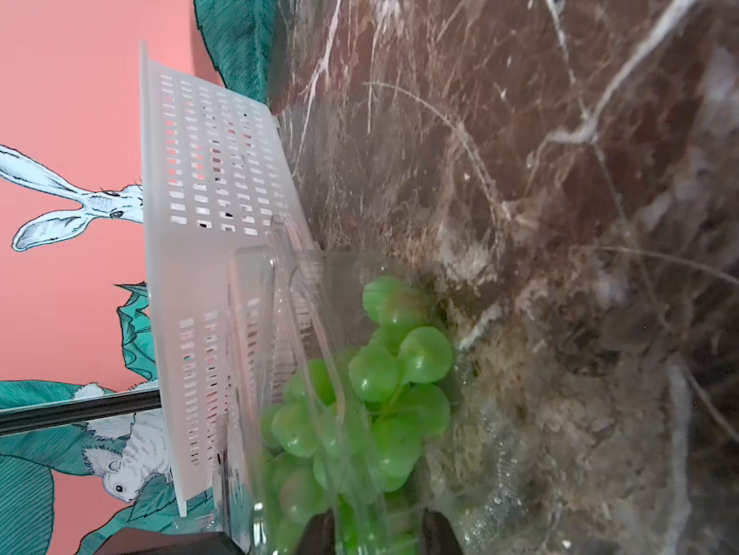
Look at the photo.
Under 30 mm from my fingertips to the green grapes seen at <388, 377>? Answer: no
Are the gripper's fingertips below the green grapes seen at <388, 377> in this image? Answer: yes
